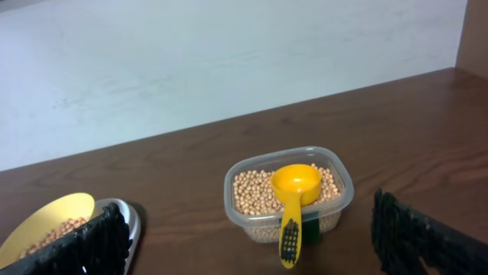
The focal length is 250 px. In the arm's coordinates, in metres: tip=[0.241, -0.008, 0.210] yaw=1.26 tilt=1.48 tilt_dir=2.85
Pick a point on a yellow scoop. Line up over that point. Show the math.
Yellow scoop: pixel (295, 179)
Where the gripper would land: below the picture
Error right in the picture: about 0.040 m
Error up in the picture: about 0.205 m
Picture right, in the arm's axes = (cos(yaw), sin(yaw)) = (cos(1.26), sin(1.26)) = (0.306, 0.952)
Picture up, in the arm's axes = (-sin(yaw), cos(yaw)) = (-0.952, 0.306)
Move = error right * picture right + error up * picture up = 0.040 * (0.306, 0.952) + 0.205 * (-0.952, 0.306) = (-0.183, 0.101) m
Goal = tip + move = (0.241, -0.008) + (-0.183, 0.101) = (0.058, 0.093) m
Length of the move = sqrt((-0.183)^2 + 0.101^2) = 0.209 m
Lined up to begin with (within 0.02 m)? 0.209 >= 0.02, so no
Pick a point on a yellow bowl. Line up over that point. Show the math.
Yellow bowl: pixel (73, 206)
Where the gripper would land: below the picture
Error right in the picture: about -0.296 m
Error up in the picture: about 0.204 m
Picture right, in the arm's axes = (cos(yaw), sin(yaw)) = (cos(1.26), sin(1.26)) = (0.306, 0.952)
Picture up, in the arm's axes = (-sin(yaw), cos(yaw)) = (-0.952, 0.306)
Move = error right * picture right + error up * picture up = -0.296 * (0.306, 0.952) + 0.204 * (-0.952, 0.306) = (-0.285, -0.219) m
Goal = tip + move = (0.241, -0.008) + (-0.285, -0.219) = (-0.044, -0.227) m
Length of the move = sqrt((-0.285)^2 + (-0.219)^2) = 0.359 m
Lined up to begin with (within 0.02 m)? 0.359 >= 0.02, so no
